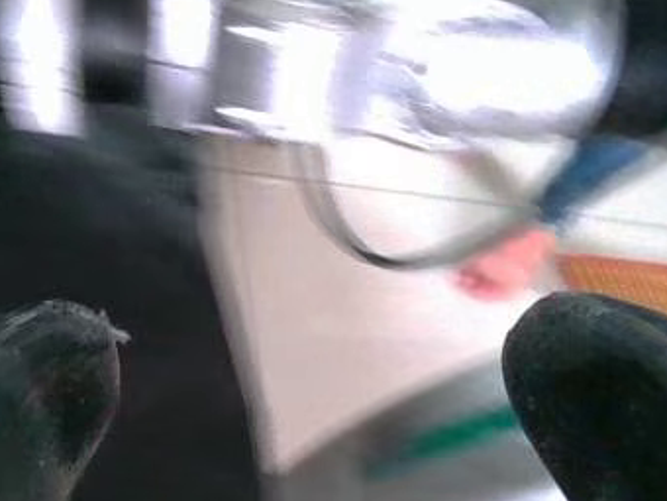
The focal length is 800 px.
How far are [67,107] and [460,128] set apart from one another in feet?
0.367

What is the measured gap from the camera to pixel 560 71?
0.231 meters

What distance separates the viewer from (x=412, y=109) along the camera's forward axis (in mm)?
232

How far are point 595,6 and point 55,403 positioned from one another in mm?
194

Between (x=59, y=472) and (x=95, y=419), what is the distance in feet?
0.044

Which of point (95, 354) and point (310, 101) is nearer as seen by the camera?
point (95, 354)

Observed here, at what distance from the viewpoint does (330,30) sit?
21.0cm

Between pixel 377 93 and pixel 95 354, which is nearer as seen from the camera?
pixel 95 354

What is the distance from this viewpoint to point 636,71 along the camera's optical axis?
0.231m

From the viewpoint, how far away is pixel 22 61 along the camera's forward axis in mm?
186

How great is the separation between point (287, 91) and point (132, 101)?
4.2 cm

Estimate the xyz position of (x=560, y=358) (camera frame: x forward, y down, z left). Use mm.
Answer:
(93, 12, -25)

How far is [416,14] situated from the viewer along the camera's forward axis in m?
0.215

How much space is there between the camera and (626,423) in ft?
0.259

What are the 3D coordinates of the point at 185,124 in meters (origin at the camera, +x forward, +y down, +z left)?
(0.220, -0.035, 0.041)

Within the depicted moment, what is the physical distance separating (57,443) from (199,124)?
15.1 centimetres

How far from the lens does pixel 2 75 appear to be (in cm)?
19.0

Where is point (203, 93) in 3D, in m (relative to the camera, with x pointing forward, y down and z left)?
(0.214, -0.042, 0.035)

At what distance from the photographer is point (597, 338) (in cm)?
8.6

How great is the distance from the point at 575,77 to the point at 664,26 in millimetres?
25
